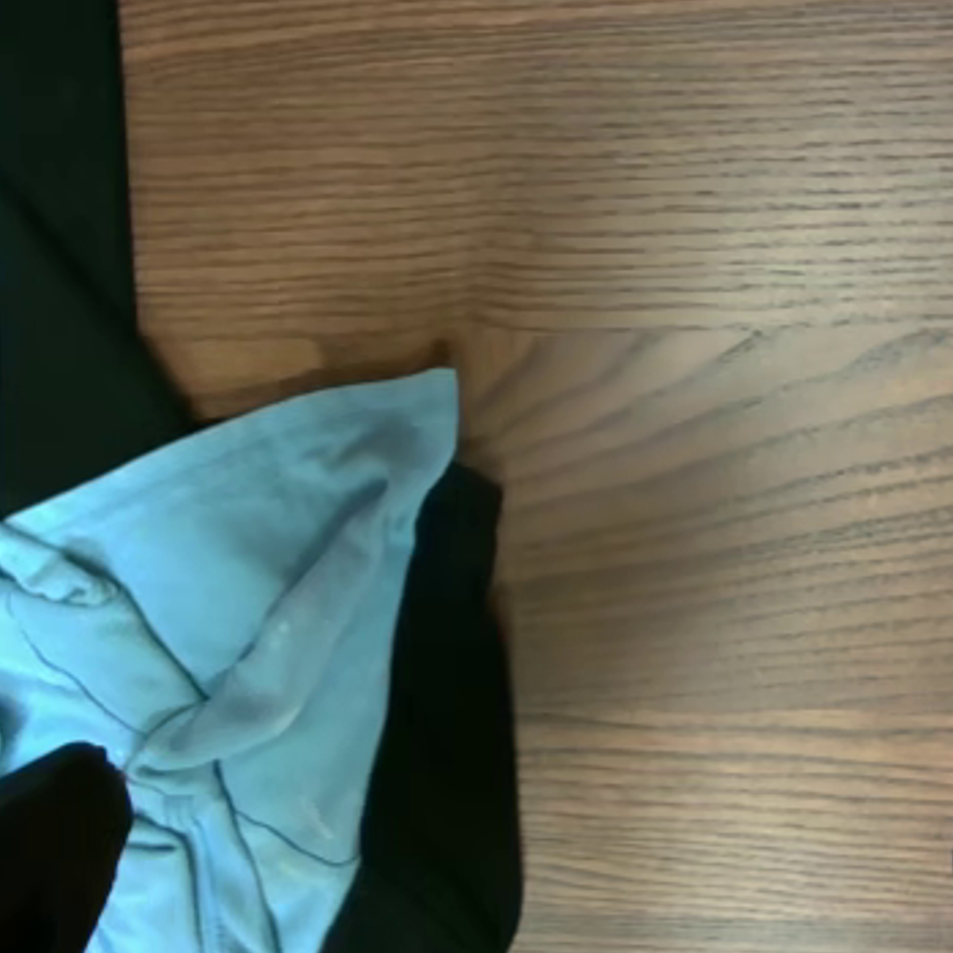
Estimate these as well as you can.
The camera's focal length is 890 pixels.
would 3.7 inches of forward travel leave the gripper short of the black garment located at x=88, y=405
Yes.
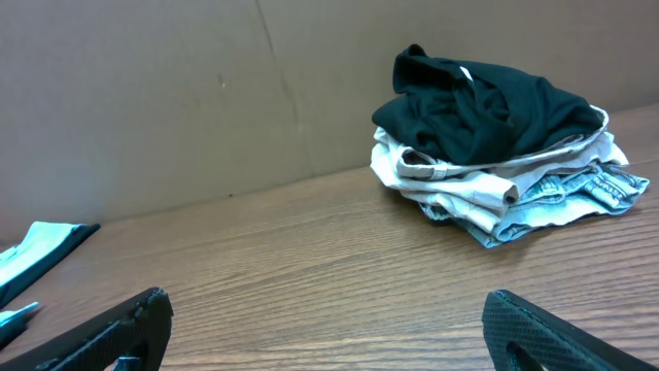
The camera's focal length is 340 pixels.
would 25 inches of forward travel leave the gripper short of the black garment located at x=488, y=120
No.
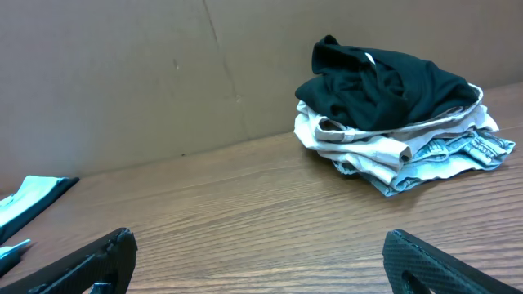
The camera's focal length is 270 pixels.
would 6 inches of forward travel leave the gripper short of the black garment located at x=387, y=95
Yes.
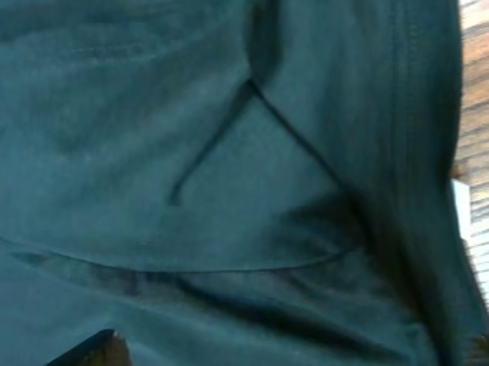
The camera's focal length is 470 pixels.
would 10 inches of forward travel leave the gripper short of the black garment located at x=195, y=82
No.
